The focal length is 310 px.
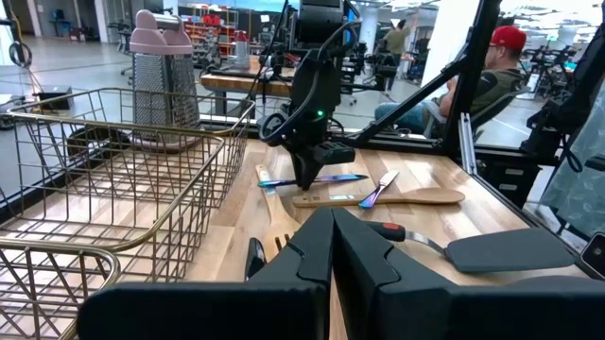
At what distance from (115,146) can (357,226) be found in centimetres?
66.0

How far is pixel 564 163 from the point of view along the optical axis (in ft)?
2.794

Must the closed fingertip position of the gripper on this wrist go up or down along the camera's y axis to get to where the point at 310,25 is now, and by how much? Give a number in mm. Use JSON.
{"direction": "up", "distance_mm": 218}

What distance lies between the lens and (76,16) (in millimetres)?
4825

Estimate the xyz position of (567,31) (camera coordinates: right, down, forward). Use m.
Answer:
(3.016, -1.627, 3.479)

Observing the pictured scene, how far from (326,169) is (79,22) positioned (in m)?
6.072

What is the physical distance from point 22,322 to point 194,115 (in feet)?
1.601

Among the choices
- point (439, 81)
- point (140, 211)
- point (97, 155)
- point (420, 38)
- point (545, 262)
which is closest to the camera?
point (545, 262)

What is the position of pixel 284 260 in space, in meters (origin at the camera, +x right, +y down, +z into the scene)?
(-0.005, 0.019, 0.067)

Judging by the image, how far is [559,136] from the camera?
2.707ft

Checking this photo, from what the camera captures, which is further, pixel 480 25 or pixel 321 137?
pixel 480 25

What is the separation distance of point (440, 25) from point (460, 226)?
3787 millimetres

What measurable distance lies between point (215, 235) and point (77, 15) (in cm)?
620.6

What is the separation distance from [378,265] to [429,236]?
0.419 meters

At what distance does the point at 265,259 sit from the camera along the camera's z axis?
347mm

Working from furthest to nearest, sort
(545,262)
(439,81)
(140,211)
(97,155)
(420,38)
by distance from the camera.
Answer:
(420,38)
(439,81)
(97,155)
(140,211)
(545,262)

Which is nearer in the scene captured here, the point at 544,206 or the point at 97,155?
the point at 97,155

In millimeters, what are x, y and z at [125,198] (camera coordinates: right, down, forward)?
(-272, 39, 460)

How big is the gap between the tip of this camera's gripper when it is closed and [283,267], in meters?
0.048

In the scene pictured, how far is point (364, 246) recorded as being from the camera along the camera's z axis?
0.242ft

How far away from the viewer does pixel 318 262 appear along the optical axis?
0.218 ft

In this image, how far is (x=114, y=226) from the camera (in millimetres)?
402

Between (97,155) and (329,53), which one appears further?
(97,155)

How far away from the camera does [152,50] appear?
0.576 m

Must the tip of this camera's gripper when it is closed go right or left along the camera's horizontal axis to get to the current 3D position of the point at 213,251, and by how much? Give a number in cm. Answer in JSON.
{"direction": "left", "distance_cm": 12.1}

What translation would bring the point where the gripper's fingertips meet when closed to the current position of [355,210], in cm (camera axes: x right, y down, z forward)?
(7.1, 4.0, 38.0)

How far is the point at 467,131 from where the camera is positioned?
765 millimetres
